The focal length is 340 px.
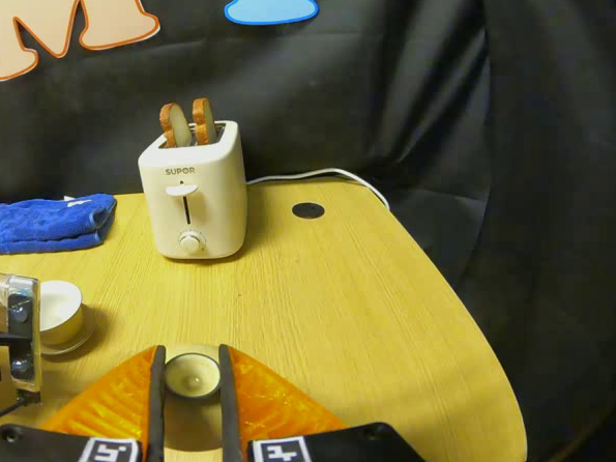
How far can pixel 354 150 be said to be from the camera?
635mm

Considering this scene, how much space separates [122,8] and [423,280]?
2.307 ft

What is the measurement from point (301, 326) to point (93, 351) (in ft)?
0.743

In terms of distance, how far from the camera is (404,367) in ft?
0.970

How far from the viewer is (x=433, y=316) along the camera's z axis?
0.357 meters

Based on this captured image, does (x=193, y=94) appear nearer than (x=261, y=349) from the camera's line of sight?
No

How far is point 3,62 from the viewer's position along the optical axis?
371mm

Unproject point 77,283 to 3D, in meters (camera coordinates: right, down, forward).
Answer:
(-0.313, 0.091, 0.376)

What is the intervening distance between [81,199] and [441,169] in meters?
0.790

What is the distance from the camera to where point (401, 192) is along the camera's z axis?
708 mm

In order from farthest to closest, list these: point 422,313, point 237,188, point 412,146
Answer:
point 412,146 → point 237,188 → point 422,313

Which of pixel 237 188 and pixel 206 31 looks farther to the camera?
pixel 206 31

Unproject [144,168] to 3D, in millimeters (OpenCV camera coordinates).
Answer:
(-199, -88, 366)

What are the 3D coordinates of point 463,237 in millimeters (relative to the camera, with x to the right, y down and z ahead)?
(387, 24, 752)

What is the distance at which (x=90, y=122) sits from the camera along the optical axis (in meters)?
0.538

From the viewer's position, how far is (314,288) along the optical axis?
1.319 feet

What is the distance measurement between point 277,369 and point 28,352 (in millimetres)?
217

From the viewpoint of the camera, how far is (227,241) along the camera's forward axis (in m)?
0.432

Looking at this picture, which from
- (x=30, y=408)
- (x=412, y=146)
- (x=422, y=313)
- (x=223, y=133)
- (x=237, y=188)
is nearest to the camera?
(x=30, y=408)

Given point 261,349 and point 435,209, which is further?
point 435,209

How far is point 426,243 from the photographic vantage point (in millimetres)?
763

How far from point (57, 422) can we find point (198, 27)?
0.640 metres

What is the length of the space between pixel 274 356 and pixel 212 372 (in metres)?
0.193
